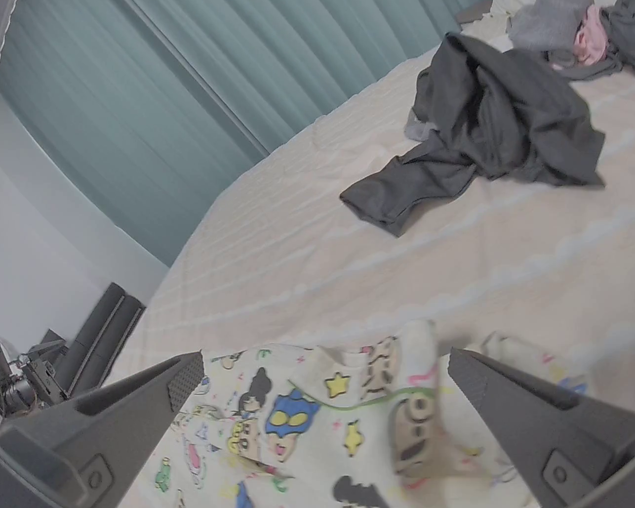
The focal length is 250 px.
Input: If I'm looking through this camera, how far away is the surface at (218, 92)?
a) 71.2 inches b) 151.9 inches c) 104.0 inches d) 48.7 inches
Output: d)
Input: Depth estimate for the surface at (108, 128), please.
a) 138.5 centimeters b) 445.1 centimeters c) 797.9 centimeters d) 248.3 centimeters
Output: a)
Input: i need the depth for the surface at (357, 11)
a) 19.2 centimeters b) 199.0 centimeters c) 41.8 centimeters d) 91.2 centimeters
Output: d)
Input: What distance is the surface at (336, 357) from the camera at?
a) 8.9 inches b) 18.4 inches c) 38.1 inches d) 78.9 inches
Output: a)
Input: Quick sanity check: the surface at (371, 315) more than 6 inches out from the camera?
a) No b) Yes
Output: b)
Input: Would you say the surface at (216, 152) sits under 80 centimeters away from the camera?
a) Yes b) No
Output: b)
